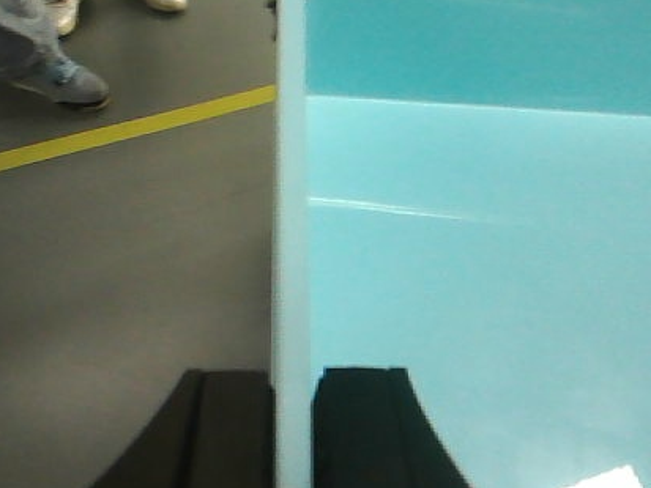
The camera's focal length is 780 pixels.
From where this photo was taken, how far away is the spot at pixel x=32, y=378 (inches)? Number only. 52.6
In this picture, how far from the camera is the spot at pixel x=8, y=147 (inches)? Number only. 68.0
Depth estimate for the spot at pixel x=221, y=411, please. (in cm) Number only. 10.1
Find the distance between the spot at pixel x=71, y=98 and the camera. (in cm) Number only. 177.4
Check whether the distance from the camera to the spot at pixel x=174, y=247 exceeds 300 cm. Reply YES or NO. NO
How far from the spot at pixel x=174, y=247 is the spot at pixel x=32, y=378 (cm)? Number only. 37.7
